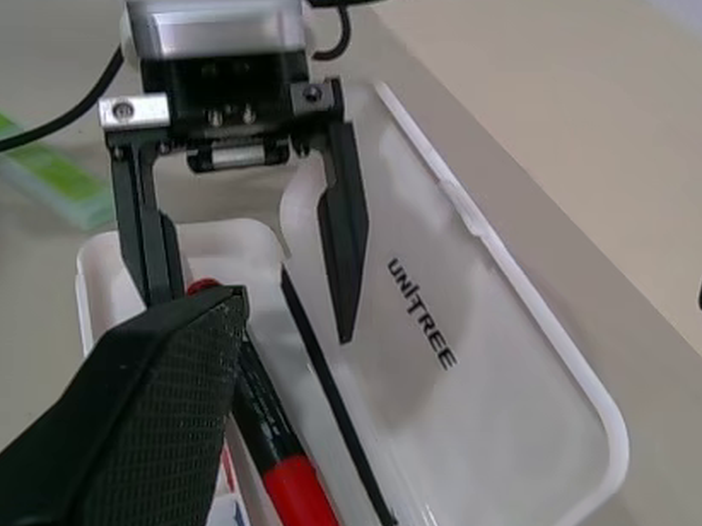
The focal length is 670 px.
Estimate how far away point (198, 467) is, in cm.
8.1
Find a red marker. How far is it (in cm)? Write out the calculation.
Position in the image: (287, 473)
Edges: (254, 461), (297, 440)
Apparent span = √((297 − 254)² + (461 − 440)²) = 48 px
Actual span ≈ 1.7 cm
Depth = focal length × actual span ÷ apparent span = 670 × 1.7 ÷ 48 = 23.7 cm
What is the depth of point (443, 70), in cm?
53.3
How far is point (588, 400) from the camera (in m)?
0.182
